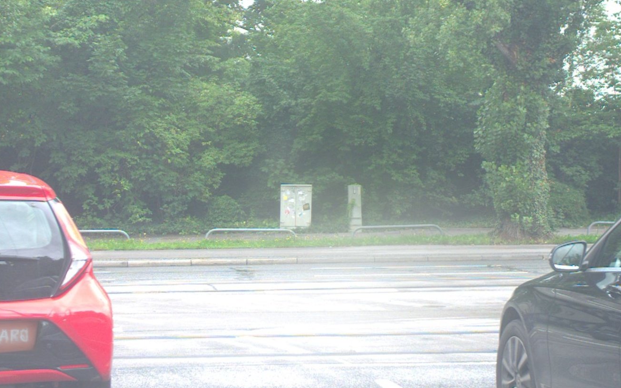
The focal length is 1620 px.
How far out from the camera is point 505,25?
29740 millimetres

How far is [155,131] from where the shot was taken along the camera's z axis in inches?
1470

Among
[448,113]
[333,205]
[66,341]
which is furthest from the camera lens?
[333,205]

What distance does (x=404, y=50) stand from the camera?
1488 inches

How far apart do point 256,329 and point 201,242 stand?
16770 millimetres

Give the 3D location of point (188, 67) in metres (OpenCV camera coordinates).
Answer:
(-2.89, -2.98, 38.56)

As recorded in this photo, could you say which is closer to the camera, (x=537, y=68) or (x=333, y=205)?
(x=537, y=68)

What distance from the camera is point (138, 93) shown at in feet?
121

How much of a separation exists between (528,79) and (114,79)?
10092 millimetres

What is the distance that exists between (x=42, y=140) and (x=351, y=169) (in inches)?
310

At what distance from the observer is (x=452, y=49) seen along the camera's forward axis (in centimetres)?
3089

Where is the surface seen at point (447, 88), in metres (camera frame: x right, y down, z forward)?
(3.20, -2.44, 37.88)

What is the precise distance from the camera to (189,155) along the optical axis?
3776cm

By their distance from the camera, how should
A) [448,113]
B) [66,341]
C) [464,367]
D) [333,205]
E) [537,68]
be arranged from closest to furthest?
[66,341] → [464,367] → [537,68] → [448,113] → [333,205]

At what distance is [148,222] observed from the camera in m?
37.9

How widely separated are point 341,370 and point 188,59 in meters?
26.6

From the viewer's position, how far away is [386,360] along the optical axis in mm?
12076

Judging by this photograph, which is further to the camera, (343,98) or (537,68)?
(343,98)

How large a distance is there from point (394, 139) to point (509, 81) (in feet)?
10.7

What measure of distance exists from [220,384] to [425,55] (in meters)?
27.3

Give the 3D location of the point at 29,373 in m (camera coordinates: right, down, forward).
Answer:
(-1.49, 0.94, 8.54)

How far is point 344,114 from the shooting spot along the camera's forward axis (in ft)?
126

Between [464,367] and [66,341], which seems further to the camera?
[464,367]
